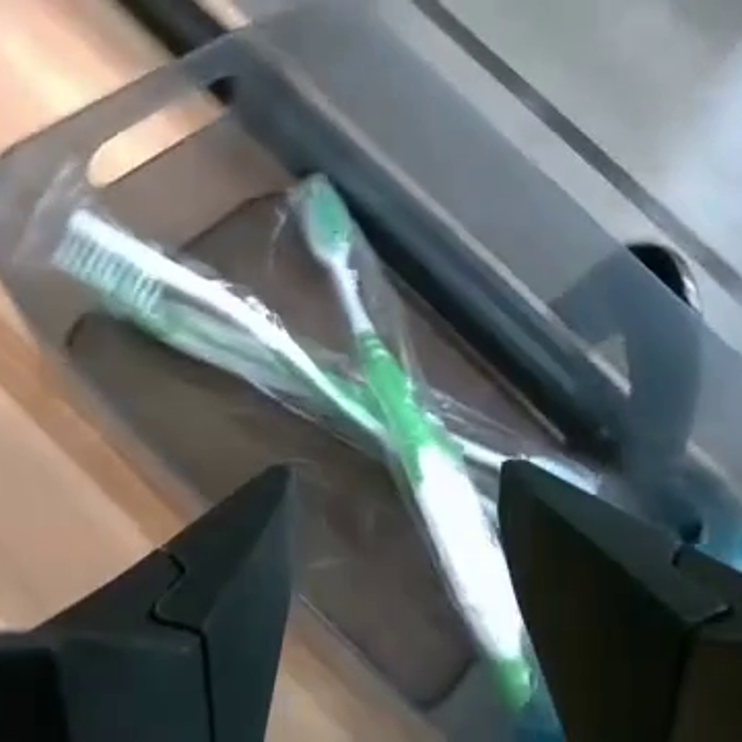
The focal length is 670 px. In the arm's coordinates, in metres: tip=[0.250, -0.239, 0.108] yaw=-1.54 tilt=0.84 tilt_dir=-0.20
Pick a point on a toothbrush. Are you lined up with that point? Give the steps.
Toothbrush: pixel (448, 497)
Spot straight below the gripper: (287, 581)
Gap right in the picture ≈ 0.034 m
Gap up in the picture ≈ 0.016 m
Picture right, in the arm's axes = (cos(yaw), sin(yaw)) = (cos(-1.54), sin(-1.54)) = (0.031, -1.000)
Picture up, in the arm's axes = (-sin(yaw), cos(yaw)) = (1.000, 0.031)
Move = gap right · picture right + gap up · picture up = 0.034 · (0.031, -1.000) + 0.016 · (1.000, 0.031) = (0.017, -0.034) m
Goal = tip + move = (0.250, -0.239) + (0.017, -0.034) = (0.267, -0.273) m
Distance to move = √(0.017² + (-0.034)²) = 0.038 m
Lined up (within 0.02 m)? 0.038 ≥ 0.02, so no
